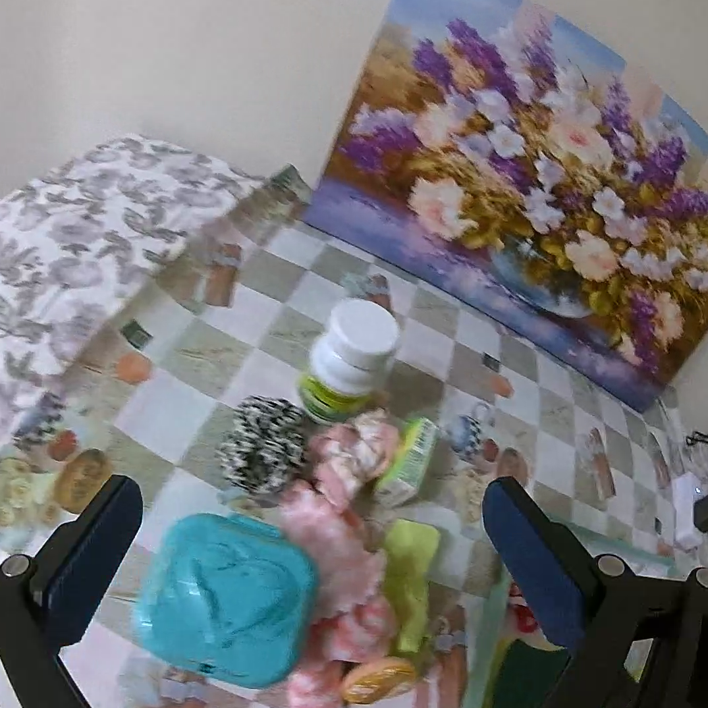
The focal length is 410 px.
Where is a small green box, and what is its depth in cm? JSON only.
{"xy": [409, 462], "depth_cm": 28.5}
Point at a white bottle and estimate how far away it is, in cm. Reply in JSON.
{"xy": [345, 367], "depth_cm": 28.1}
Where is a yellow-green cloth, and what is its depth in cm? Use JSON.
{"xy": [411, 577], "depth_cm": 25.6}
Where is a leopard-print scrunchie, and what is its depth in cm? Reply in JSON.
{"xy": [261, 453], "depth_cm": 26.5}
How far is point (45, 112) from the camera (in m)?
0.62
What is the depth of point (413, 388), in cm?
39.0
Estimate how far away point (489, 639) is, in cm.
25.0
